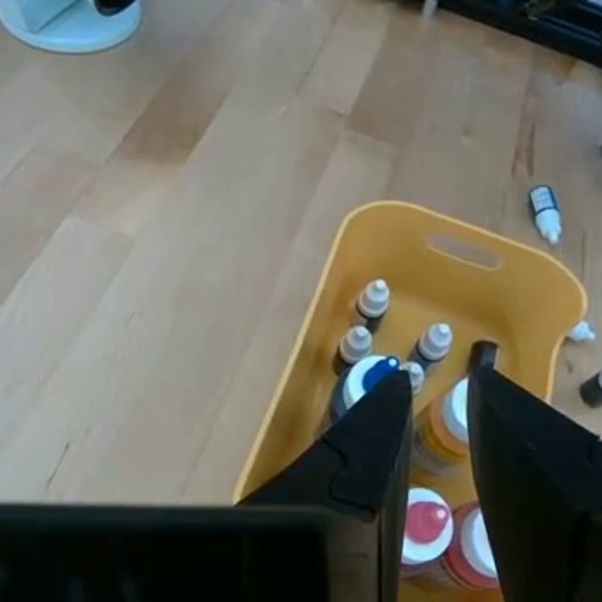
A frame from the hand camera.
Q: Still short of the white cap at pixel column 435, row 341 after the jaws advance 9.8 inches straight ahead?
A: No.
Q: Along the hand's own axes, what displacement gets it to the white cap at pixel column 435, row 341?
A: Right: 0.9 inches, down: 3.1 inches, forward: 7.8 inches.
